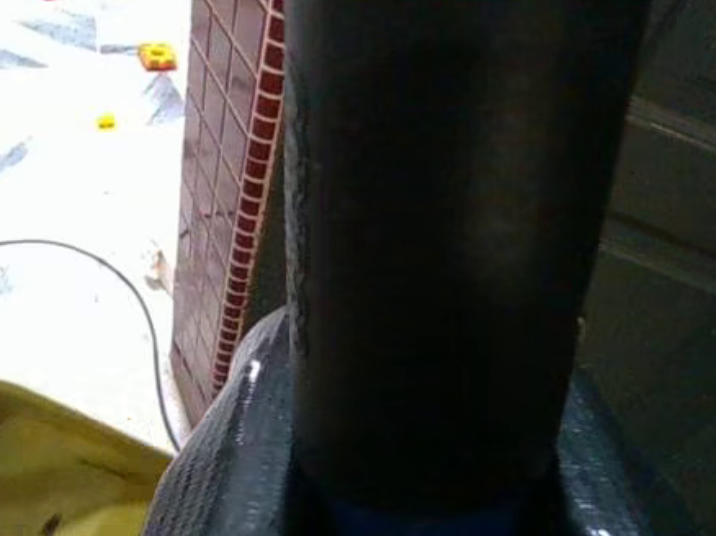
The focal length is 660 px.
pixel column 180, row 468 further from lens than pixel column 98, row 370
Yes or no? No
